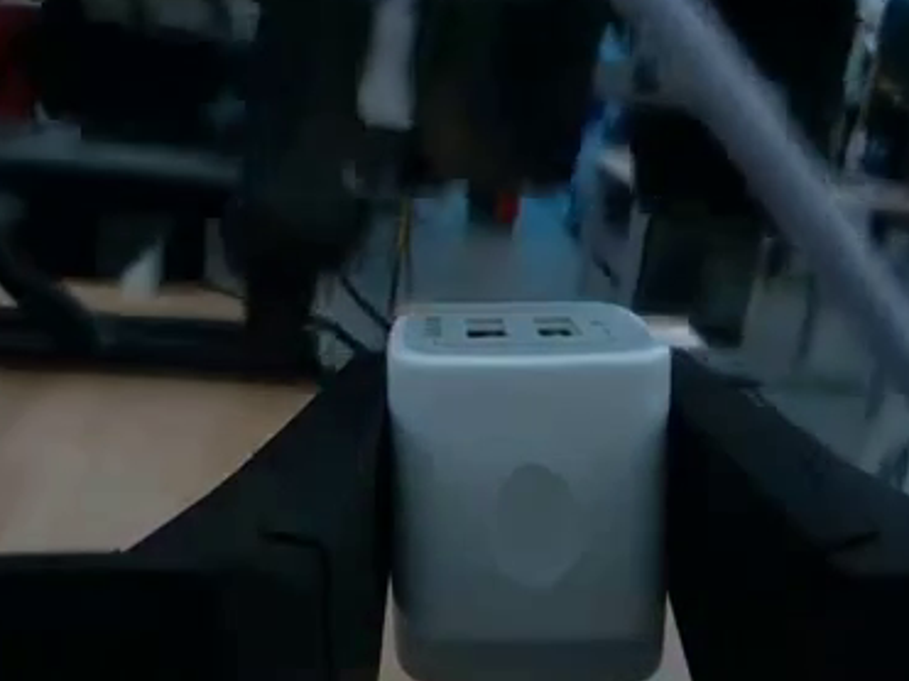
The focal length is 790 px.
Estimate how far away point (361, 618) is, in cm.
7.2
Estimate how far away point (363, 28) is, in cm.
17.5
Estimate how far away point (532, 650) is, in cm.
8.2
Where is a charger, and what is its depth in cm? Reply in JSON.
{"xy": [530, 466], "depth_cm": 8.2}
